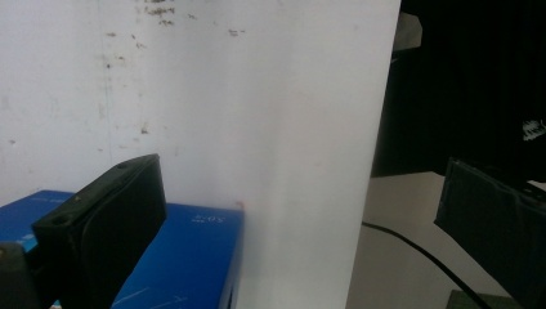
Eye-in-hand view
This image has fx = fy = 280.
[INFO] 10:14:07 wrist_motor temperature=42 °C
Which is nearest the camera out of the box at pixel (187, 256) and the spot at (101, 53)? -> box at pixel (187, 256)
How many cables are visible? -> There is one cable visible.
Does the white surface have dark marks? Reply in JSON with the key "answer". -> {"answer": "yes"}
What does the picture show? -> Two dark gripper fingers are in front of a scuffed white panel, with a blue box at the lower left and black fabric and a thin dark cable on the right.
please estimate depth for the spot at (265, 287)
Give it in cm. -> 35.8
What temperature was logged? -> The logged temperature was 42 °C.
